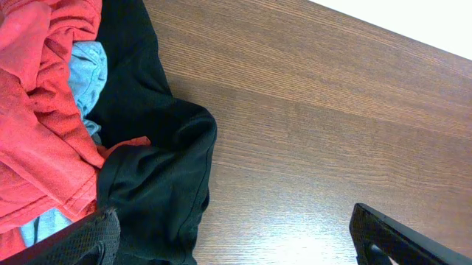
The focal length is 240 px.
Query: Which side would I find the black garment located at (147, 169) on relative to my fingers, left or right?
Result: Left, that's it.
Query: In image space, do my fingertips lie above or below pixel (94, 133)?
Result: In the photo, the fingertips are below pixel (94, 133).
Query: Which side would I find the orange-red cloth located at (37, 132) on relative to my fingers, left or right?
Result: Left, that's it.
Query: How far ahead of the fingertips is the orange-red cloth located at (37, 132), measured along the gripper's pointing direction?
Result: Roughly 10.5 cm ahead of the tips.
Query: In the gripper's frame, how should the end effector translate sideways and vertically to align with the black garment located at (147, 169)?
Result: The gripper should go 8.4 cm to the left and 6.0 cm down.
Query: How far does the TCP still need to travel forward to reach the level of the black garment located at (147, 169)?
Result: That'd be 11.9 cm.
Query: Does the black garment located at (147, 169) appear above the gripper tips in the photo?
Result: Yes.
